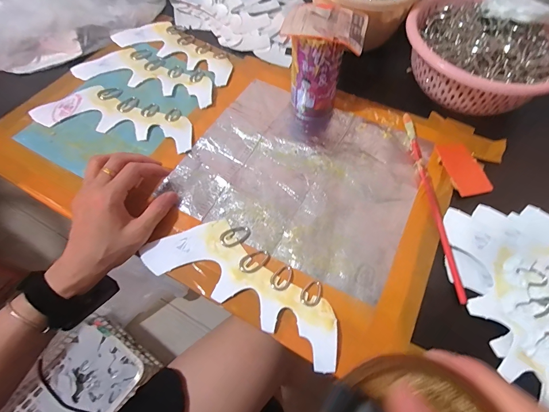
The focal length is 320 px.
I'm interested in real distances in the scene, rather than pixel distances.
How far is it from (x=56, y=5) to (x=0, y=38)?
9.6 centimetres

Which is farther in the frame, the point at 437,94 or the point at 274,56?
the point at 274,56

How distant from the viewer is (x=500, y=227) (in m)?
0.350

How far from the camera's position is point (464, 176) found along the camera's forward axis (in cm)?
40.1

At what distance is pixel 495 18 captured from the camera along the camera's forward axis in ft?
1.376

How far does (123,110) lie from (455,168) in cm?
46.2

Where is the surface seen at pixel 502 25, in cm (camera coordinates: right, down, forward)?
(30.5, -24.0, 41.1)

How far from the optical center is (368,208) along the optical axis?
1.260ft

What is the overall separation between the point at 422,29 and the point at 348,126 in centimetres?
20.0

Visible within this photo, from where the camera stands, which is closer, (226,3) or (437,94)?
(437,94)

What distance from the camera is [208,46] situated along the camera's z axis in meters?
0.542

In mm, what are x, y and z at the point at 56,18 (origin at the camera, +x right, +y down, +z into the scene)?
(-339, -292, 523)

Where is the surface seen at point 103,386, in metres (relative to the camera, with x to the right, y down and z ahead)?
(-0.449, 0.477, 0.878)

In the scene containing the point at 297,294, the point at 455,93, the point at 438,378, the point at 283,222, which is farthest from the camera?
the point at 455,93

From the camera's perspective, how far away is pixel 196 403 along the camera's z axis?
405 mm

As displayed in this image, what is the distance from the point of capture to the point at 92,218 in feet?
1.111

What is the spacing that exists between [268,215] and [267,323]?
0.121 metres

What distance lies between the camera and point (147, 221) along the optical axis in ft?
1.157

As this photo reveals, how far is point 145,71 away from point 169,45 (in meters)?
0.070

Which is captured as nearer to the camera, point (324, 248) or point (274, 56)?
point (324, 248)

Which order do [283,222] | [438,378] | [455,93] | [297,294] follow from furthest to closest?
[455,93] → [283,222] → [297,294] → [438,378]

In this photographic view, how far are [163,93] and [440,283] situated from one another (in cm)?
44.8

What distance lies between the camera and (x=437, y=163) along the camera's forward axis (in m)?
0.413
